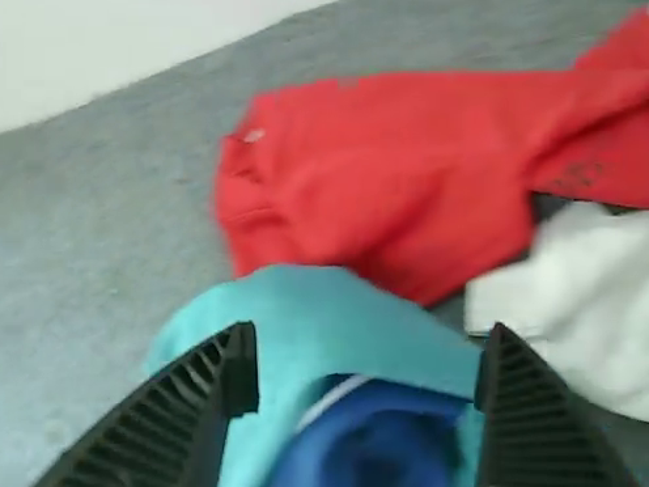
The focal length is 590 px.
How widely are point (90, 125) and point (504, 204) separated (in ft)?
1.11

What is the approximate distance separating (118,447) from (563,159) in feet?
0.91

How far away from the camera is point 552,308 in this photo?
0.959 feet

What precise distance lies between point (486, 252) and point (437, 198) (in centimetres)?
4.1

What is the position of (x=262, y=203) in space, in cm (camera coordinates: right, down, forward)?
(-4.0, -2.6, 37.6)

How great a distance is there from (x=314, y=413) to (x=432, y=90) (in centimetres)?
23.0

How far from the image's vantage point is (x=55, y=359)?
0.39 meters

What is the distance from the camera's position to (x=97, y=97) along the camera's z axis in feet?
1.62

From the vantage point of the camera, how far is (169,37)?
484 mm

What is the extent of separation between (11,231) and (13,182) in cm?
4.9

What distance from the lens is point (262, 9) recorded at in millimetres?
475

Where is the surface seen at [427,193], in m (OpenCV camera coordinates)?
(0.058, -0.029, 0.338)

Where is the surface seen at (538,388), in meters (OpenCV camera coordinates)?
(0.038, 0.025, 0.107)

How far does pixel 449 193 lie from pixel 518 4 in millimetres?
143

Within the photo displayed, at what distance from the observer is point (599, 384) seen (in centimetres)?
27.6

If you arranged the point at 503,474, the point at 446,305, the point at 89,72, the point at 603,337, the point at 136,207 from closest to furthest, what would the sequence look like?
1. the point at 503,474
2. the point at 603,337
3. the point at 446,305
4. the point at 136,207
5. the point at 89,72

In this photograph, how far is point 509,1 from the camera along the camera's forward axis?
1.272ft

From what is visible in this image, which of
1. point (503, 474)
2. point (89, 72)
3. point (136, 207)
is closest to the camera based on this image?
point (503, 474)

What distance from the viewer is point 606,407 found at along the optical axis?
0.27m

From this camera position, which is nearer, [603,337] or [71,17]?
[603,337]

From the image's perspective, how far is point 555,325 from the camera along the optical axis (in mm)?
289

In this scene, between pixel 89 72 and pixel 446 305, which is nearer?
pixel 446 305
